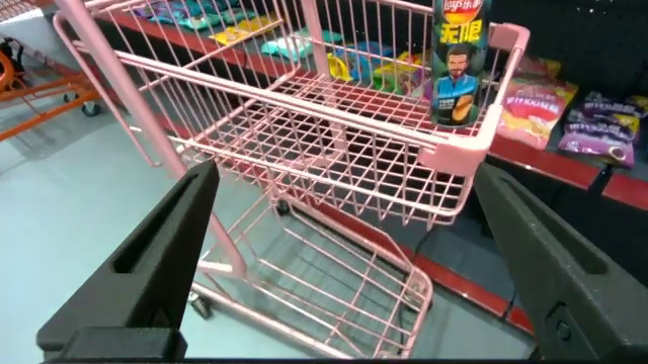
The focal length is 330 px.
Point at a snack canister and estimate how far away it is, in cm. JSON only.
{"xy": [460, 33], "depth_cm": 38.7}
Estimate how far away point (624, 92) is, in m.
0.707
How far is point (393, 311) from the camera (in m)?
0.859
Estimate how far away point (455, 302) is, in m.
0.905
